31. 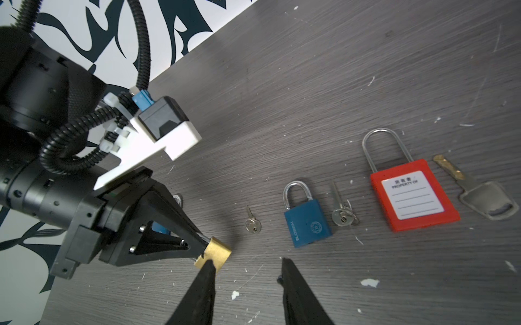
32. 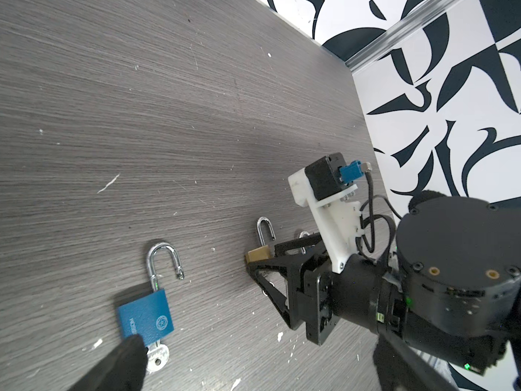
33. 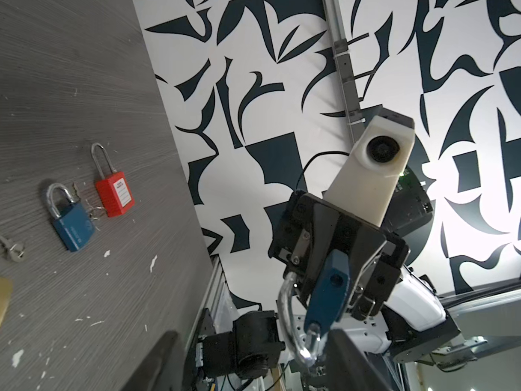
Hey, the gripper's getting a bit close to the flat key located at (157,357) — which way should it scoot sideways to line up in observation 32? Left
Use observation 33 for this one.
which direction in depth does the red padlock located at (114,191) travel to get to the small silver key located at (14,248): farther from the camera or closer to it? Closer
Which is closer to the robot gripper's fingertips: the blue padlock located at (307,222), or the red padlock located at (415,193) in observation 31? The blue padlock
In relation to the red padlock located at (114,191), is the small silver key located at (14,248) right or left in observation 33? Left
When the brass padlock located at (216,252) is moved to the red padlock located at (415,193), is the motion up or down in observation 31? Up
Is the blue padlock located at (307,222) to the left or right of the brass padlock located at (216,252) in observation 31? Right
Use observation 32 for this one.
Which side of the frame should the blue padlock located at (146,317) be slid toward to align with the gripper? Right
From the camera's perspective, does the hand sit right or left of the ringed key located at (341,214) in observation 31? Left
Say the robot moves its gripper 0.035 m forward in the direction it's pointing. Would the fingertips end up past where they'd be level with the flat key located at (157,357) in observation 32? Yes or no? No
